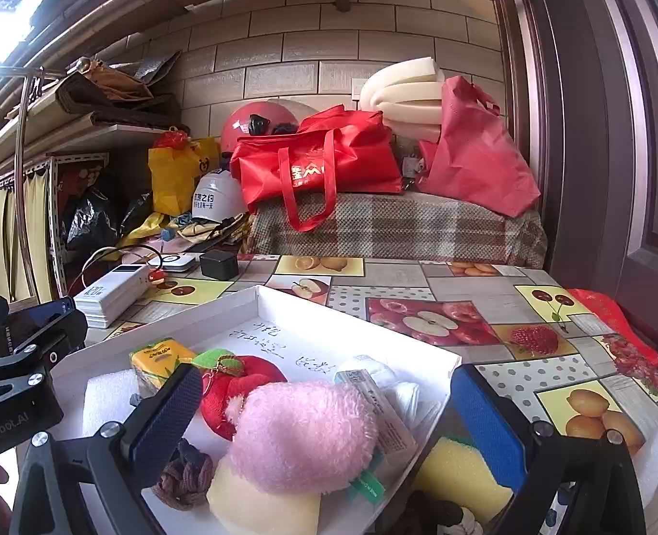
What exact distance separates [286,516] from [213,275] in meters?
0.437

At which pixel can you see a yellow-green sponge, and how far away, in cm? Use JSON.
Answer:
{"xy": [463, 475], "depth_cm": 11.4}

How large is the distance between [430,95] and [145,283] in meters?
0.747

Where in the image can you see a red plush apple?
(234, 392)

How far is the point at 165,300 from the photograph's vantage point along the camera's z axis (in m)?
0.398

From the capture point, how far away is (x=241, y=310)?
338 millimetres

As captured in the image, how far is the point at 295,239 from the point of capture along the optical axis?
716 mm

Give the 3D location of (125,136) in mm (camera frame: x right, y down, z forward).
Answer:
(-626, -414, 692)

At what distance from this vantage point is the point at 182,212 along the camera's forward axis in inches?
33.32

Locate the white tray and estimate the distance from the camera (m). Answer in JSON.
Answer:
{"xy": [243, 305], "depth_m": 0.340}

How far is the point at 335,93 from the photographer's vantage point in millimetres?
903

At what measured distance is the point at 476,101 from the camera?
598 millimetres

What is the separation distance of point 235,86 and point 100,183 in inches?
24.14

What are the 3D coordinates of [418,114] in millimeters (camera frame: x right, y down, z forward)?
(230, -395, 668)

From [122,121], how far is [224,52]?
0.522m

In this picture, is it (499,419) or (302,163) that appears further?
(302,163)

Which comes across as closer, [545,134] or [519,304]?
[519,304]

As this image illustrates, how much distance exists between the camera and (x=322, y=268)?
0.529 metres

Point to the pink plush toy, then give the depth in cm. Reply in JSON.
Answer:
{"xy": [303, 434], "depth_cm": 11.2}

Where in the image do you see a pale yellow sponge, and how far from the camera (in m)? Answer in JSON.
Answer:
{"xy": [262, 507], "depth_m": 0.111}

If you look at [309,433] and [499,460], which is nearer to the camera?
[499,460]

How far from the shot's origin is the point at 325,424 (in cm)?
11.4

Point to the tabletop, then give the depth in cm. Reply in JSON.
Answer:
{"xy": [483, 286], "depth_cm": 45.5}
